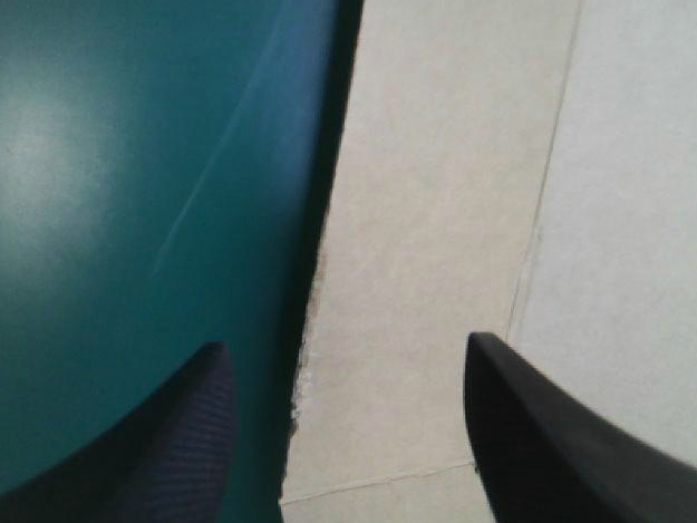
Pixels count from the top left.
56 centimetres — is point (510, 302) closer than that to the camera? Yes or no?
yes
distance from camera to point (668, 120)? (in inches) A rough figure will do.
10 inches
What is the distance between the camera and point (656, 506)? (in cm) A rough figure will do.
6 centimetres
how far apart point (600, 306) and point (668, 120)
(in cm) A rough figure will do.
9 centimetres
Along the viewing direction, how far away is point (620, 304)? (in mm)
279 millimetres
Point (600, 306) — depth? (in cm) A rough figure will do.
28 centimetres
